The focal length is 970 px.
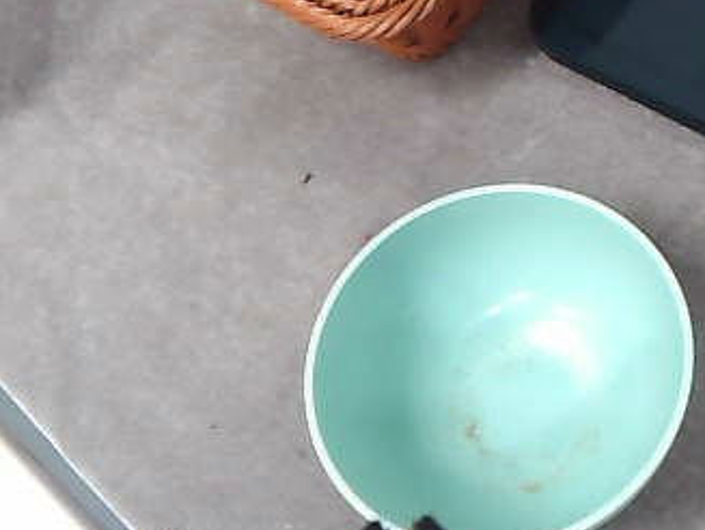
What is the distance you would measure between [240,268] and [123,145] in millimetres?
100

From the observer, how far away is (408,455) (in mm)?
325

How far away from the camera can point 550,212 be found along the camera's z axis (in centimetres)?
32.6

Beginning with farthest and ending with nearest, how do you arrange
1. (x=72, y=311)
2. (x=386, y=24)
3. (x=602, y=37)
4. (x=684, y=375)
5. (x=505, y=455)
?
(x=72, y=311)
(x=602, y=37)
(x=386, y=24)
(x=505, y=455)
(x=684, y=375)

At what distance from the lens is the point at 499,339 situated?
0.349m

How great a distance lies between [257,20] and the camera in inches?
18.48

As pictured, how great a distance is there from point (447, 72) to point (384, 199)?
0.063 m

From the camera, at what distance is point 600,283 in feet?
1.074

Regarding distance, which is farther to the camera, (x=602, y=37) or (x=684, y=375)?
(x=602, y=37)

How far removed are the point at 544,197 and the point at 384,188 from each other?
0.308 ft

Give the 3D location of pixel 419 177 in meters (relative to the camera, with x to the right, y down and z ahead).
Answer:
(0.027, -0.036, 0.398)

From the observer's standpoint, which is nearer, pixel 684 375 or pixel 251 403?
pixel 684 375

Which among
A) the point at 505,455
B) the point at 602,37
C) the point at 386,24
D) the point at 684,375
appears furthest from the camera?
the point at 602,37

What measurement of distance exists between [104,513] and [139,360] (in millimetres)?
64

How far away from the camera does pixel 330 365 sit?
0.317 m

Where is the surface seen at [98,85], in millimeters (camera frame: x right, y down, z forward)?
(-124, -88, 490)

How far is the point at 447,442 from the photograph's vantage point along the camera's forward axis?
33.7 centimetres

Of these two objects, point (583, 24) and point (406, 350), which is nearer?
point (406, 350)

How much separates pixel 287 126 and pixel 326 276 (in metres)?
0.080

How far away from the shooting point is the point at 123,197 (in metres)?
0.452

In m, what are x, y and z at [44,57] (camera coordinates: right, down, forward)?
(-0.157, -0.106, 0.513)

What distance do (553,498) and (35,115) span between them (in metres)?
0.329

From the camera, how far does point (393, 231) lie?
33.0 centimetres
